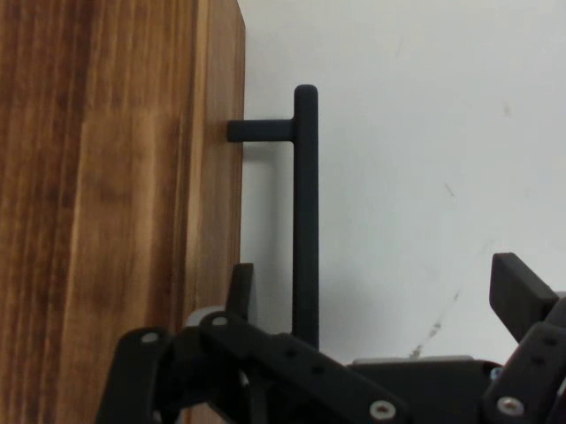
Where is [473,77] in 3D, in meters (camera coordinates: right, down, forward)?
(0.132, -0.093, 0.374)

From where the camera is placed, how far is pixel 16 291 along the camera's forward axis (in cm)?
24.1

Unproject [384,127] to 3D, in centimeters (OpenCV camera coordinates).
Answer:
(7.0, -5.9, 37.4)

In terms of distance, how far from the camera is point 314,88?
0.324 meters

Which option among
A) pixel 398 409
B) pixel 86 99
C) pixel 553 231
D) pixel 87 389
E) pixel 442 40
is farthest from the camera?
pixel 442 40

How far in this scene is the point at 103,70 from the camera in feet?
0.859

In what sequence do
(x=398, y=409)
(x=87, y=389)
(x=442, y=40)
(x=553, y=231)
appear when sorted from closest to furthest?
(x=398, y=409) < (x=87, y=389) < (x=553, y=231) < (x=442, y=40)

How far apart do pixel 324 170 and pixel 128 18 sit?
0.163 m

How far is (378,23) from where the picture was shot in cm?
39.2

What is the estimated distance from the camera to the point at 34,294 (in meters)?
0.240

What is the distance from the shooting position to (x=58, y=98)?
261mm

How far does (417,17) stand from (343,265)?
188 mm

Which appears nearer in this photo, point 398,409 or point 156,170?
point 398,409

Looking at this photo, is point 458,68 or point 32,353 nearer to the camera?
point 32,353

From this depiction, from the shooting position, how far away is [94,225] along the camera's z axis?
245 mm

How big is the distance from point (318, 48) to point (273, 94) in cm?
4.8

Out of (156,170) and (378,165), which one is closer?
(156,170)

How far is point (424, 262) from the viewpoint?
1.153 ft

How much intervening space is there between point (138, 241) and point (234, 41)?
173mm

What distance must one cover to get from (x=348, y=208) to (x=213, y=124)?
0.121m

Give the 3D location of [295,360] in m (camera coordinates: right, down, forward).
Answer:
(0.003, 0.031, 0.112)

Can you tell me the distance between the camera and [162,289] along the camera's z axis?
0.236 meters

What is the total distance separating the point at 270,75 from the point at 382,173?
0.110m
